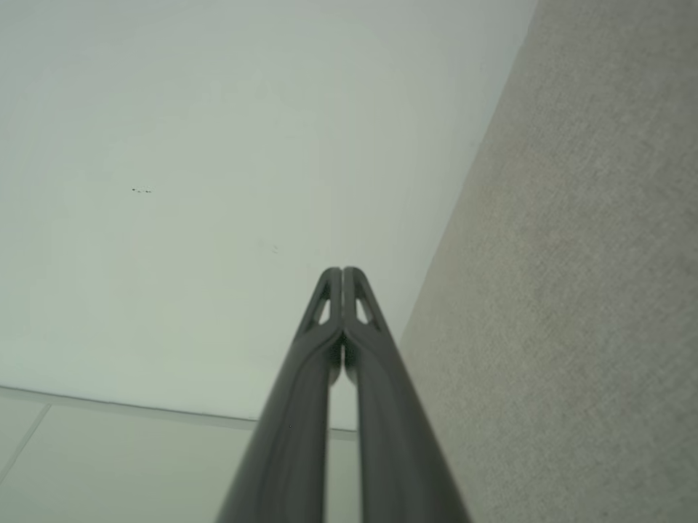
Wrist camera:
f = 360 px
Of point column 251, row 283 and point column 459, row 238, the one sitting further away is point column 251, row 283.
Measured in 3D, the distance from point column 251, row 283 to point column 459, row 238 is 51.1cm.
Measured point to point, point column 684, row 29 and point column 118, row 133 are 70.8cm apart.
The 3D distance between point column 159, row 46 and point column 281, row 331 comes to 60.7cm.
The range from the camera to point column 118, row 133 is 59.0cm.
The distance from the camera to point column 159, row 46 is 50.8cm.
